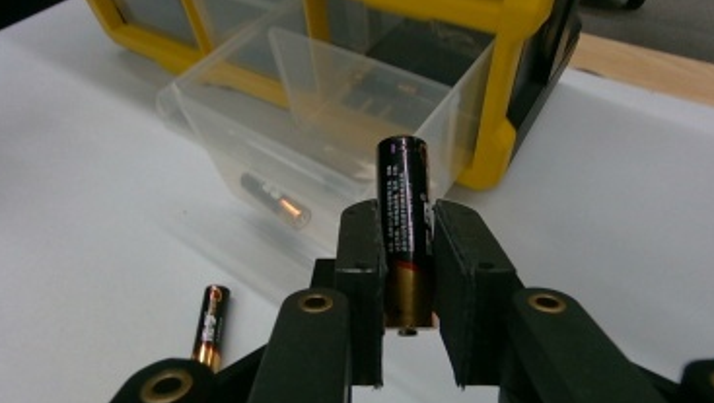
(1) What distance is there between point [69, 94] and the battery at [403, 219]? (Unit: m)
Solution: Around 0.401 metres, point to point.
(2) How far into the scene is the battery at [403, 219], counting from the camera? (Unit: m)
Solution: I'd say 0.106 metres.
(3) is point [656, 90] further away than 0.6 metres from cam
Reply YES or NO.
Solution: NO
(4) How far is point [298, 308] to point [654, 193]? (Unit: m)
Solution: They're about 0.276 metres apart.
